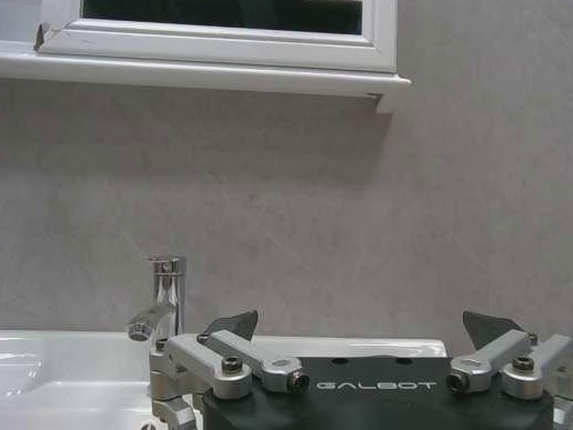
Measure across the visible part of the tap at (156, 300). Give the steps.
Real size ≈ 10.6 cm
Edge pixels: (155, 334), (158, 256)
Size in pixels = √((158 - 155)² + (334 - 256)²) = 78 px
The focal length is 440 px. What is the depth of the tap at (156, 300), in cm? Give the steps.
Depth = focal length · real size / size in pixels = 440 · 10.6 / 78 = 59.8 cm
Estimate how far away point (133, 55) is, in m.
0.57
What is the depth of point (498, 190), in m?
0.71
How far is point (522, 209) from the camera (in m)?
0.71
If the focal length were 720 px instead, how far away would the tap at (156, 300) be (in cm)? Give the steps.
Depth = focal length · real size / size in pixels = 720 · 10.6 / 78 = 97.8 cm
